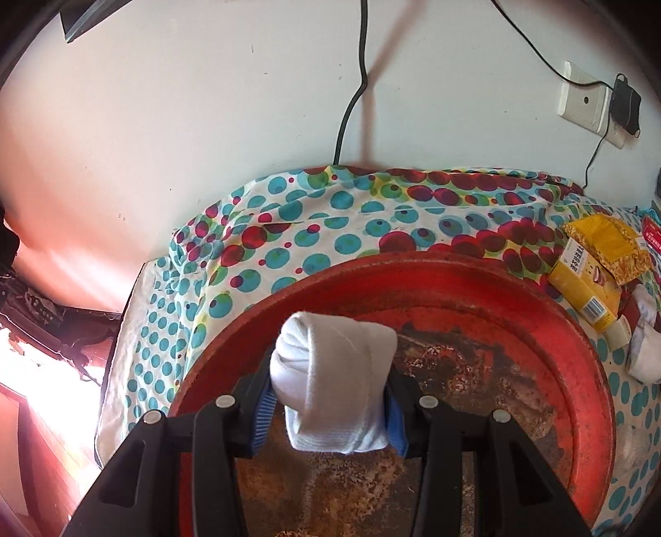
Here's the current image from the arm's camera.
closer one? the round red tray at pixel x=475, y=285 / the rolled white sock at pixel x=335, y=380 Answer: The rolled white sock
